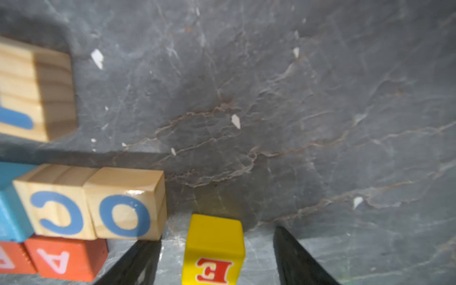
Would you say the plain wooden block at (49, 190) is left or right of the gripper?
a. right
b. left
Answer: b.
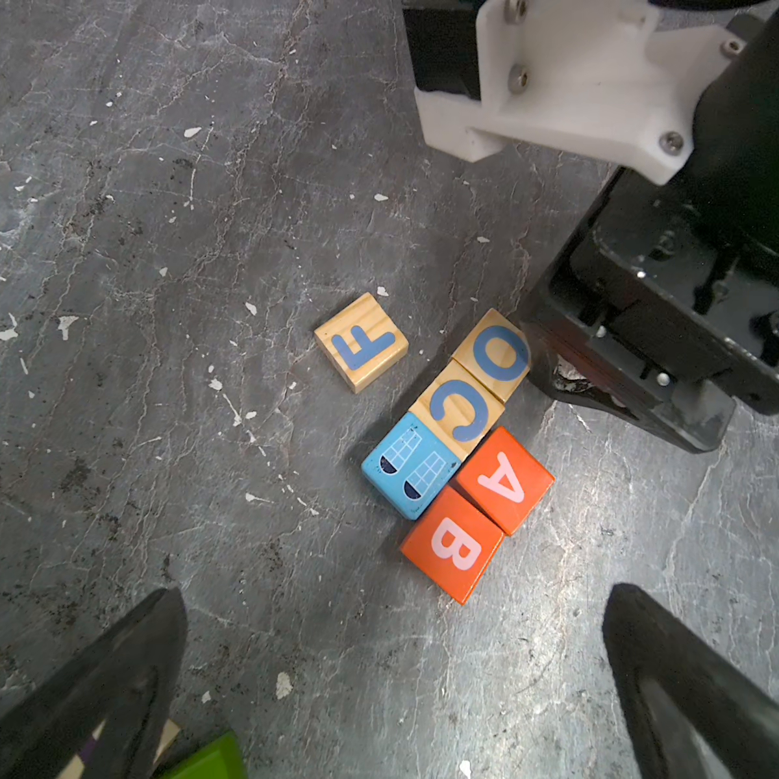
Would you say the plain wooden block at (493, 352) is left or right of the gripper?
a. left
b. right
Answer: b.
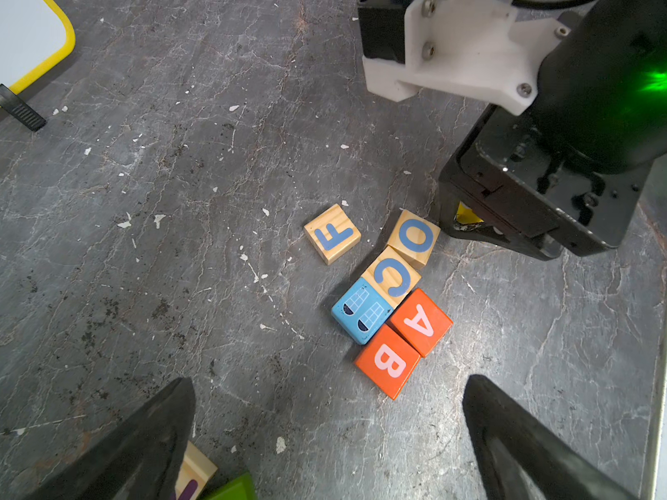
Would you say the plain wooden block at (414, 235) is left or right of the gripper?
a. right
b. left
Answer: a.
